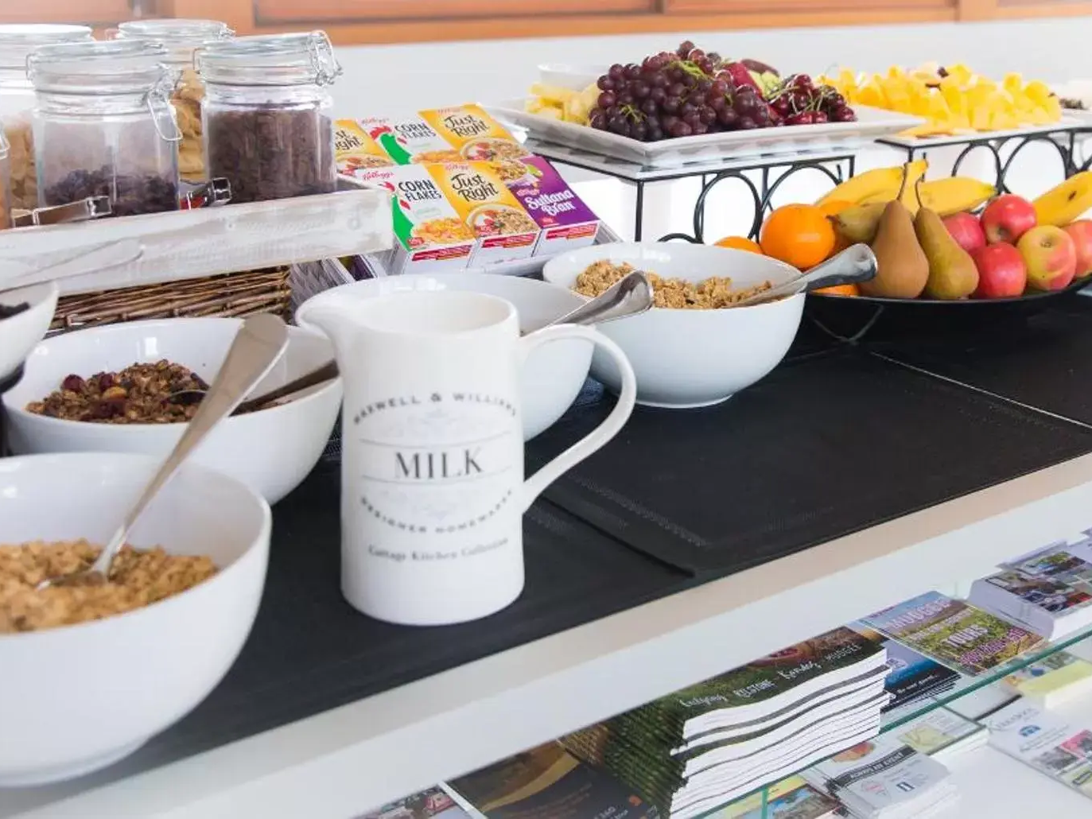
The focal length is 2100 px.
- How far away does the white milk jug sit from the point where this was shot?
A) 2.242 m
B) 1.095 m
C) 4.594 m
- B
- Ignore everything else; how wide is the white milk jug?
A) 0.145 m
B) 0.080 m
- A
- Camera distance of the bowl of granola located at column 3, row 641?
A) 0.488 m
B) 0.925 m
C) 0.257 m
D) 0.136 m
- B
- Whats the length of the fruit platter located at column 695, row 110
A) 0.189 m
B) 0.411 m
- B
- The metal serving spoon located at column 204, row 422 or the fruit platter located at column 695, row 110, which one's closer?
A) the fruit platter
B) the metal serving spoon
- B
